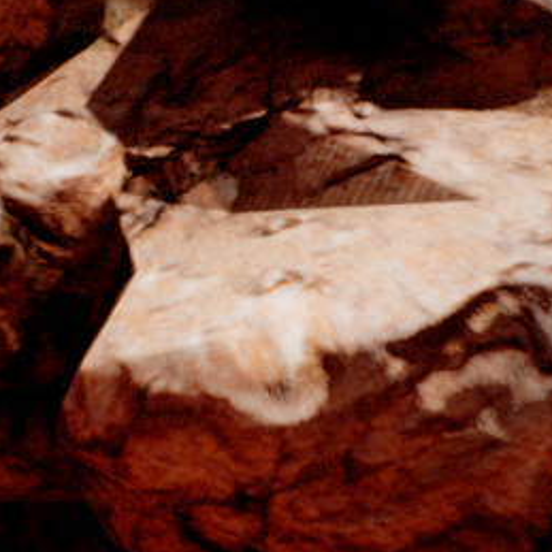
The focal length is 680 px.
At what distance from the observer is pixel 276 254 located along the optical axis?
9362mm

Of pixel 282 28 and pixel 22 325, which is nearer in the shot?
pixel 22 325

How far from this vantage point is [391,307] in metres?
7.55

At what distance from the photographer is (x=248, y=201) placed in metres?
11.3

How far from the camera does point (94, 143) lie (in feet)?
38.0

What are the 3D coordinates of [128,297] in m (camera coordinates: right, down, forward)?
(-1.97, 0.24, 9.35)

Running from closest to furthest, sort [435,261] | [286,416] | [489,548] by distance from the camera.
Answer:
1. [286,416]
2. [489,548]
3. [435,261]

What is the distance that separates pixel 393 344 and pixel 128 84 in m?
7.97

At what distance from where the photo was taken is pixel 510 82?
1159cm

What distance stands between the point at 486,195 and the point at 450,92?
317cm

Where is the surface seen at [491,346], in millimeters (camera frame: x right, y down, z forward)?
(2245, 698, 7093)

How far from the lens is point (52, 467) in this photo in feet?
33.1

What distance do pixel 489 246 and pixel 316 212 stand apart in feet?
9.76

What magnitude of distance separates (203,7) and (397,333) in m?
9.81

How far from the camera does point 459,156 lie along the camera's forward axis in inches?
403

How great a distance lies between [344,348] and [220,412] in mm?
1410

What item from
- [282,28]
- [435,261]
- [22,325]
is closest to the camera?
[435,261]

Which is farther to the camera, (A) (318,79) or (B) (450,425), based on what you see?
(A) (318,79)

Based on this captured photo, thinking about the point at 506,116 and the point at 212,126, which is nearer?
the point at 506,116

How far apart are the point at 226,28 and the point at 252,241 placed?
19.9ft

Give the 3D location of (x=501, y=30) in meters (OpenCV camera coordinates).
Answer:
(4.18, -4.55, 12.04)

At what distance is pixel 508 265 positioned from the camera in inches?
315

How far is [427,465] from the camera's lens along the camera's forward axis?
270 inches
